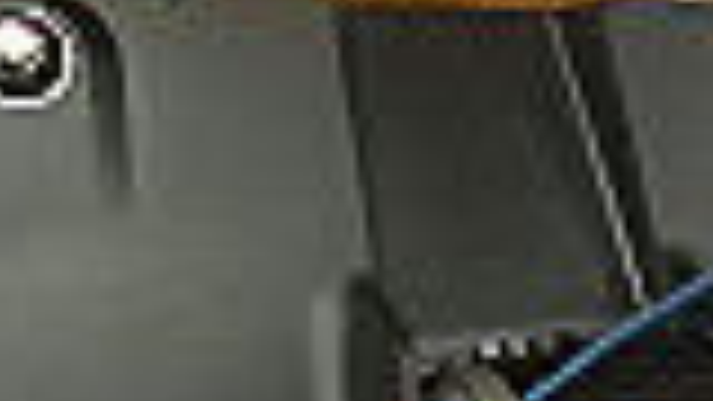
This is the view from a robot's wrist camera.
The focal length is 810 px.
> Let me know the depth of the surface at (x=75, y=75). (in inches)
approximately 16.6 inches
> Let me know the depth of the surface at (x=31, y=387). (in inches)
approximately 14.9 inches
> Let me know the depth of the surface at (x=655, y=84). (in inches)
approximately 20.9 inches
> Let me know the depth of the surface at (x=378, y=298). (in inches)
approximately 16.7 inches
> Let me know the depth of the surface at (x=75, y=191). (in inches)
approximately 16.1 inches
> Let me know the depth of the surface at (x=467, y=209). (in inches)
approximately 19.2 inches
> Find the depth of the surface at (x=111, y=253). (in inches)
approximately 15.9 inches
